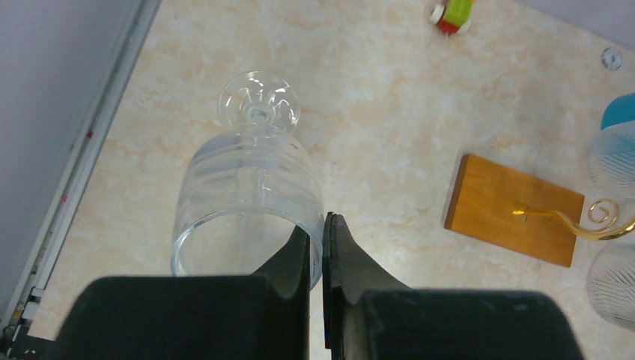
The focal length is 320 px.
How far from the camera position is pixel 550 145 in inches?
21.16

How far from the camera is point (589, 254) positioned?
532 millimetres

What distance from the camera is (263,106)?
0.820 ft

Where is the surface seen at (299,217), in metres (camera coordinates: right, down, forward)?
(-0.009, 0.015, 0.127)

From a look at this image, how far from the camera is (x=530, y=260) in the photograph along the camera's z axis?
1.688ft

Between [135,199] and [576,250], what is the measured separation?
2.246 ft

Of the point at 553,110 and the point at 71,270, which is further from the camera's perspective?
the point at 553,110

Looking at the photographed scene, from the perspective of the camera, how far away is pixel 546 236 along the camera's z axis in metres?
0.500

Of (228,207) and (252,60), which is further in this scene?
(252,60)

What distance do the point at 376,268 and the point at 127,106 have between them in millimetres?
471

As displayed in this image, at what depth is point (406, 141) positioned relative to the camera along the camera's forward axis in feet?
1.633

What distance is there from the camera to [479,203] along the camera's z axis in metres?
0.488

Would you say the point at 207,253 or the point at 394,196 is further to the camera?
the point at 394,196

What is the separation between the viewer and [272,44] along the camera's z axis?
478mm

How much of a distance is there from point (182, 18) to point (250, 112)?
316mm

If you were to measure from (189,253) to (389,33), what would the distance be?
482 millimetres

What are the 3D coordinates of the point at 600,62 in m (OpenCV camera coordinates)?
(0.493, -0.208, 0.567)

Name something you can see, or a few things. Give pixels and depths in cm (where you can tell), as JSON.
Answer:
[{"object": "wine glass rack", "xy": [513, 210]}, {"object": "clear wine glass", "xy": [247, 187]}, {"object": "small red-green toy", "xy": [454, 13]}, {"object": "tabletop", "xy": [374, 113], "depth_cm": 49.4}]
